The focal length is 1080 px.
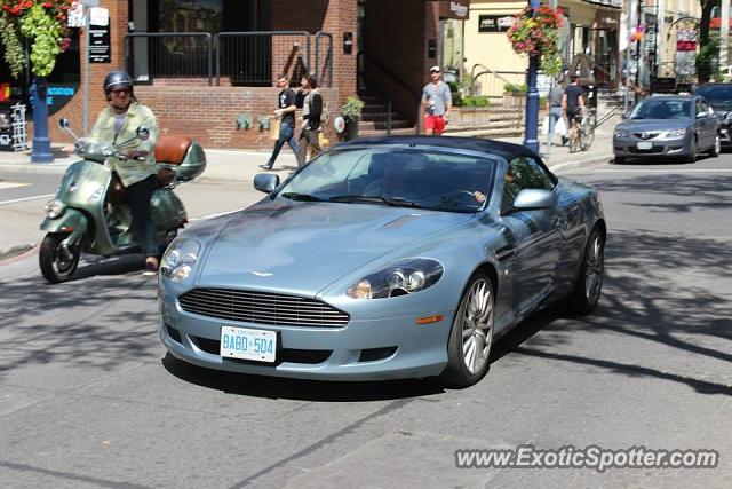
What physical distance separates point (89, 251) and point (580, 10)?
1577 inches

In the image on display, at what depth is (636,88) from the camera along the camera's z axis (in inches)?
1711

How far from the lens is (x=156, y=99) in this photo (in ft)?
80.6

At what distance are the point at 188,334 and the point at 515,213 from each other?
248cm

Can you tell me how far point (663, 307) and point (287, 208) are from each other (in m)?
3.66

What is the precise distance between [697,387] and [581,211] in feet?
7.30

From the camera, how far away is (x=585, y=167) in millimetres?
23984

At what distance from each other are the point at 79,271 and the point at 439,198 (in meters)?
4.77

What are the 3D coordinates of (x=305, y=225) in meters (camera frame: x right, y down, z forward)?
(-0.37, -0.12, 6.77)

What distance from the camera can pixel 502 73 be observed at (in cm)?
3909

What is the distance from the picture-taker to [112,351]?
7.50 metres

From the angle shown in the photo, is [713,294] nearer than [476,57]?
Yes

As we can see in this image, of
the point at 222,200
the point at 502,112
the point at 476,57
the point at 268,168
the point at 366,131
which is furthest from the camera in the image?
the point at 476,57

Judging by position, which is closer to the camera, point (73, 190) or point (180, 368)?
point (180, 368)

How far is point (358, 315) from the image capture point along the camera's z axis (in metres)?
5.88

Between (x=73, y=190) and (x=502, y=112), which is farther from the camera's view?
(x=502, y=112)

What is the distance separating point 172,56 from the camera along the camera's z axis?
26000mm

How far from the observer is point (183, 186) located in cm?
1852

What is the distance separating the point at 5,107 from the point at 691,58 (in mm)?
33141

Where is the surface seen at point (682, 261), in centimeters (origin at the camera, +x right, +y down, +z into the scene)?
(332, 18, 1138)

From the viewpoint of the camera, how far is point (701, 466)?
524 cm

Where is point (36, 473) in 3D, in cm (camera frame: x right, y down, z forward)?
(-154, 107, 505)

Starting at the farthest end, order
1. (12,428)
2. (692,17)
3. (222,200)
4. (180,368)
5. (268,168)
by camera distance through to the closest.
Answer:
(692,17) → (268,168) → (222,200) → (180,368) → (12,428)
